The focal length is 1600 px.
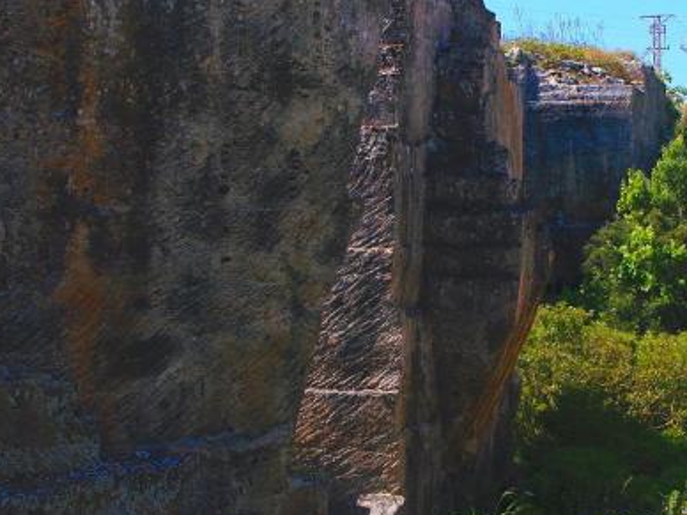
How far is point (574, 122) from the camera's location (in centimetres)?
1834

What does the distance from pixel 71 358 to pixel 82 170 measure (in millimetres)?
498

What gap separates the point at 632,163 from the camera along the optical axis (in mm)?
18567

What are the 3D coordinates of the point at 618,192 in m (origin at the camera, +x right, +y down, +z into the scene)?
(3.17, -0.76, 18.19)

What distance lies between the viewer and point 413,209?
826 centimetres

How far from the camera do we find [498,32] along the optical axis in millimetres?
9561

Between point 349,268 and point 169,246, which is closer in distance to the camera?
point 169,246

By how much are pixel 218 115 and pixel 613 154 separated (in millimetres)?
14347

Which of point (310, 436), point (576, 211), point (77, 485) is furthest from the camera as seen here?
point (576, 211)

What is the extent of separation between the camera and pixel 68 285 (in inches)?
168

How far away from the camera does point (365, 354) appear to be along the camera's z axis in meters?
7.63

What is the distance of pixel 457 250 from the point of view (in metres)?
8.61

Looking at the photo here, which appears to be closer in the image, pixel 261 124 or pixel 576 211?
pixel 261 124

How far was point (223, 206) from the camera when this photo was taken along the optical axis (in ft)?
14.8

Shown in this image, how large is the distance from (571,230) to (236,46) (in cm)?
1364

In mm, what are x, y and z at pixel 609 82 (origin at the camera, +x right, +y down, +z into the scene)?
(3181, -2097, 18904)

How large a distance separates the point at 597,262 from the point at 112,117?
11868 millimetres

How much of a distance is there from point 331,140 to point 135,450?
41.3 inches

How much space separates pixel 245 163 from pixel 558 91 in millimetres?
14412

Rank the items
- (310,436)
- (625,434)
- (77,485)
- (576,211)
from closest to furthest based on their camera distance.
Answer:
1. (77,485)
2. (310,436)
3. (625,434)
4. (576,211)

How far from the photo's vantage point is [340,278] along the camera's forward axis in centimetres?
766

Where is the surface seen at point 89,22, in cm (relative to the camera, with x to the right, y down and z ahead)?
(-64, -60, 416)

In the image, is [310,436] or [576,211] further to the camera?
[576,211]
